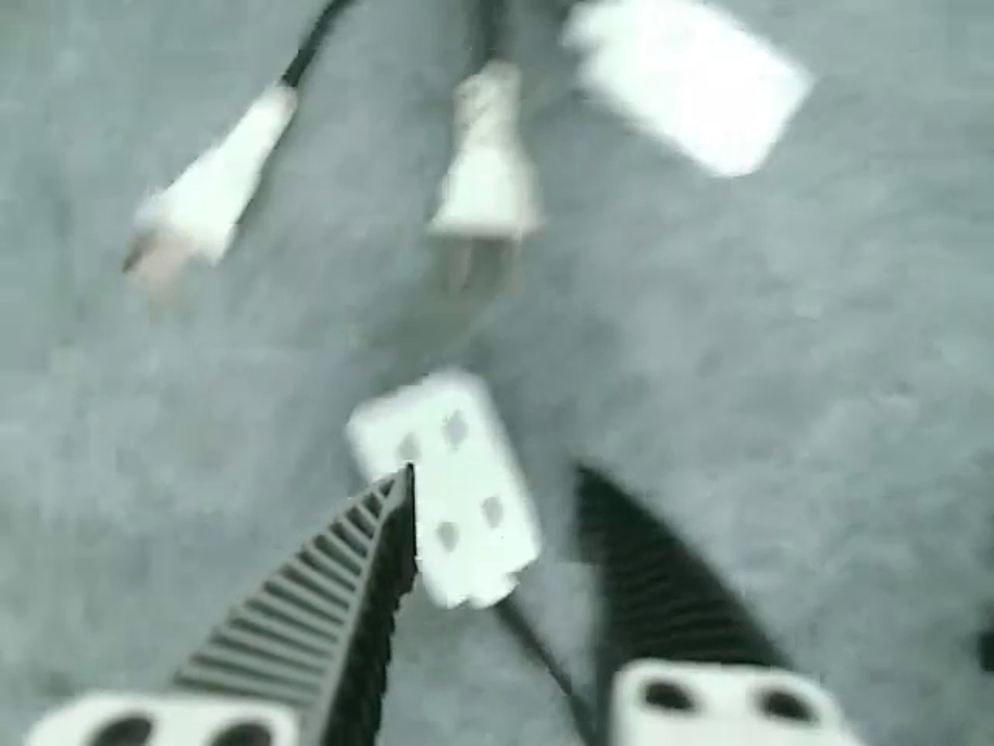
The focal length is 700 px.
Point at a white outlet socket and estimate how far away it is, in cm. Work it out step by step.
Pixel: (444, 487)
Endpoints: (404, 385), (499, 600)
Span in the image = sqrt((499 - 404)^2 + (600 - 385)^2) = 235 px
Physical span ≈ 5.5 cm
Distance from the camera = focal length * physical span / span in the image = 700 * 5.5 / 235 = 16.4 cm
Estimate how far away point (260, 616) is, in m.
0.088
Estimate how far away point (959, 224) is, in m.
0.219
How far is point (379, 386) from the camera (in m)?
0.169
